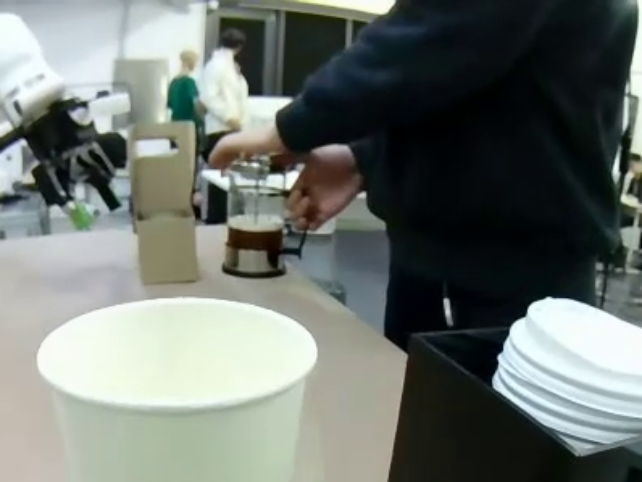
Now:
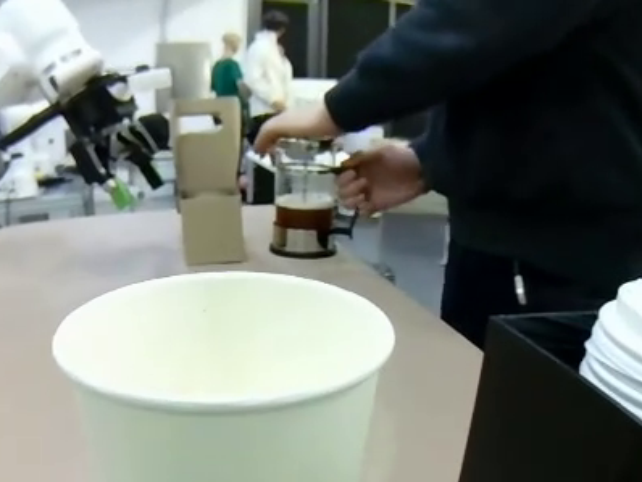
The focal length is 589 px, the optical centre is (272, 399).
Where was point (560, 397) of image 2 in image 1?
[470, 405]
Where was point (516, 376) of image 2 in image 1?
[436, 386]
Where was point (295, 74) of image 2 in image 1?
[251, 92]
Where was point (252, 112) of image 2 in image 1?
[207, 129]
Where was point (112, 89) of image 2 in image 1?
[73, 114]
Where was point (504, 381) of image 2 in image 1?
[425, 391]
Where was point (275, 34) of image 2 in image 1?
[231, 52]
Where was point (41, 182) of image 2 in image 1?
out of view
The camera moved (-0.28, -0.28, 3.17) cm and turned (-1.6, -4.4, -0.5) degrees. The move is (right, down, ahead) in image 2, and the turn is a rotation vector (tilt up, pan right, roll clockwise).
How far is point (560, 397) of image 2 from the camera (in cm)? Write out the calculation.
Same point in image 1: (470, 405)
Lens distortion: too large to triangulate
Estimated depth ≈ 18.7 cm
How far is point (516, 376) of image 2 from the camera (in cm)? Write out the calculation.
Same point in image 1: (436, 386)
Lens distortion: too large to triangulate
Estimated depth ≈ 21.1 cm
